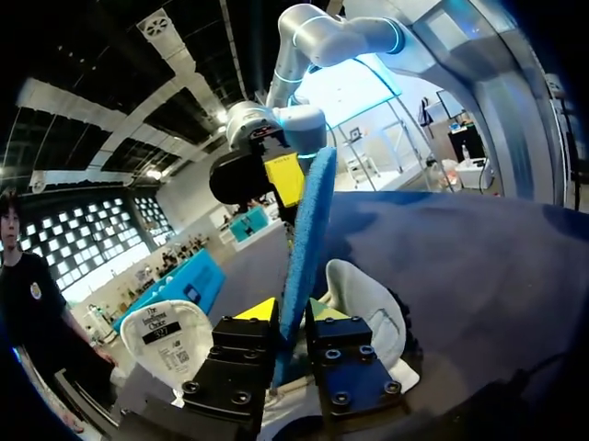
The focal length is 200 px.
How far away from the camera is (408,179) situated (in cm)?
263.7

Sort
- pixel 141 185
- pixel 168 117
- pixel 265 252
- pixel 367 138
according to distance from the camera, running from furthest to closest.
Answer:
pixel 141 185
pixel 168 117
pixel 367 138
pixel 265 252

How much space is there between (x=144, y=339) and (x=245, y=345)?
103 mm

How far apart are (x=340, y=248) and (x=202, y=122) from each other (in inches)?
292.87

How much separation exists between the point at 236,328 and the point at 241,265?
0.702m

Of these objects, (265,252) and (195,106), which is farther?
(195,106)

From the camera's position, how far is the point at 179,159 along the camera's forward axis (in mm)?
6668

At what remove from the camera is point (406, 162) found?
2.798 m

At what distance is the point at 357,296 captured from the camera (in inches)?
4.42

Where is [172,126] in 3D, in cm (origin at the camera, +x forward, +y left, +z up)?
(501.6, 404.4, 333.5)

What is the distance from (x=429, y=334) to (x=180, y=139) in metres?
7.645

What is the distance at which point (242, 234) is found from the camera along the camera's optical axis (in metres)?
1.541

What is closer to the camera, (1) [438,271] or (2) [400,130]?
(1) [438,271]

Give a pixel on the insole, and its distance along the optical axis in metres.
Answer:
[308, 231], 0.089 metres

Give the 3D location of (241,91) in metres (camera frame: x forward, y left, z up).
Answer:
(5.294, 1.731, 4.537)

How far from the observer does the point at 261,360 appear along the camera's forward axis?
63 millimetres

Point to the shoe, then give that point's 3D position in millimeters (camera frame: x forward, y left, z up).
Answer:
[363,304], at (109, -45, -50)

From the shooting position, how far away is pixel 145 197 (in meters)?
6.678

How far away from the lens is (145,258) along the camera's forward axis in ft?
19.974
